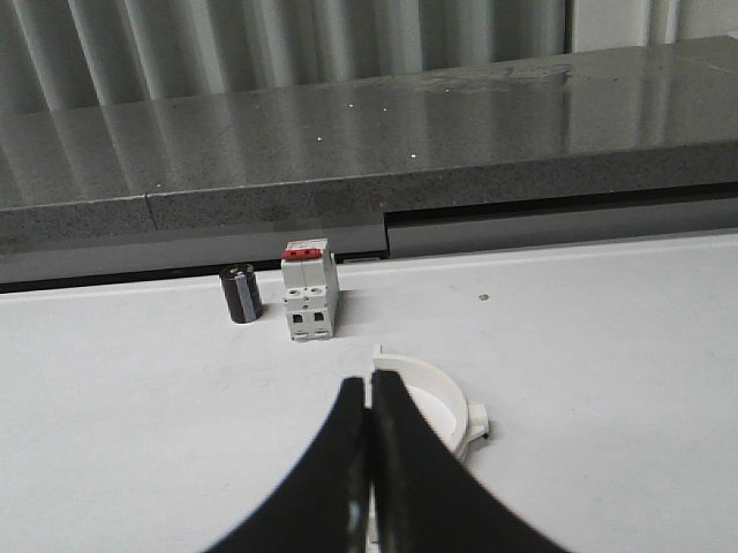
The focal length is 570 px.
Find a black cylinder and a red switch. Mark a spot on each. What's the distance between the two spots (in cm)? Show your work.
Black cylinder: pixel (240, 295), depth ~ 49.9 cm
Red switch: pixel (309, 295), depth ~ 45.7 cm
Difference in the image plane ~ 6.5 cm
Depth difference = 49.9 - 45.7 = 4.2 cm
Total distance = sqrt(difference in the image plane**2 + depth difference**2) = sqrt(6.5**2 + 4.2**2) = 7.7 cm
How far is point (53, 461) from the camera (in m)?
0.379
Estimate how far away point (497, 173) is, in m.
0.530
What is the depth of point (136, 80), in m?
1.122
